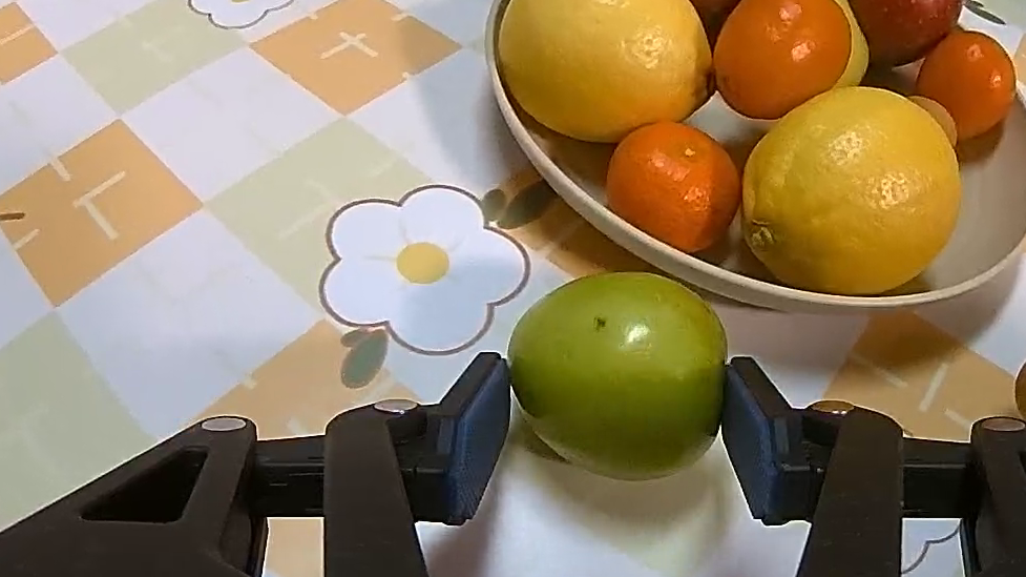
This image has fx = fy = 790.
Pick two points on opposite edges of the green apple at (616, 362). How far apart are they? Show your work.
Physical size ≈ 4.0 cm
Edges: (606, 475), (624, 273)
Apparent size = sqrt((624 - 606)^2 + (475 - 273)^2) = 203 px
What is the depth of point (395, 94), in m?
0.252
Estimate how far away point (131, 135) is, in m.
0.219
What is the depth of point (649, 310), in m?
0.147
